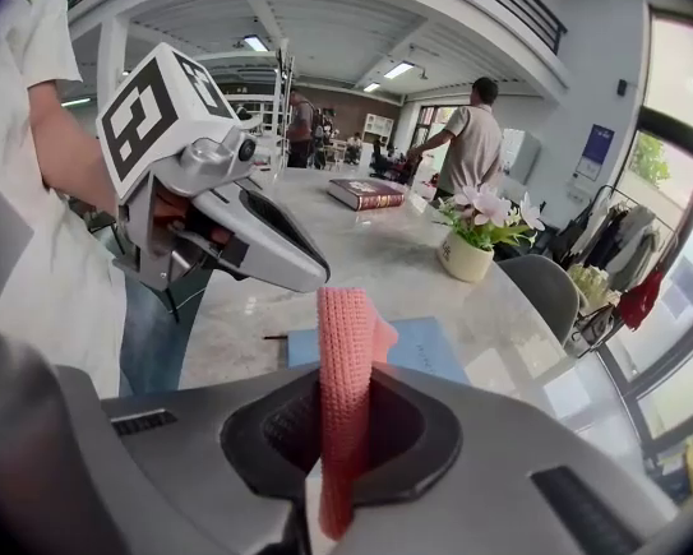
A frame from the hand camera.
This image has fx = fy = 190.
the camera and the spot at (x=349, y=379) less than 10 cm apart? yes
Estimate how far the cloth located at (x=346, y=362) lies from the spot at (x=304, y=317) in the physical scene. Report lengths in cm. 18.6
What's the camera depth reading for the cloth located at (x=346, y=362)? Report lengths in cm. 7.4
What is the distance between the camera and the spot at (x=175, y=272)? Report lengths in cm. 12.2
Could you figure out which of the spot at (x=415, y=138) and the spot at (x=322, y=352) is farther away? spot at (x=415, y=138)
